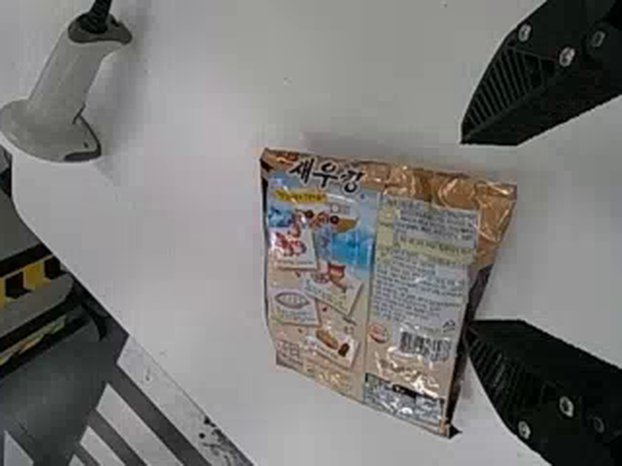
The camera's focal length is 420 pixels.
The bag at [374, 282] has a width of 6 inches.
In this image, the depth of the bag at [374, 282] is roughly 11 inches.
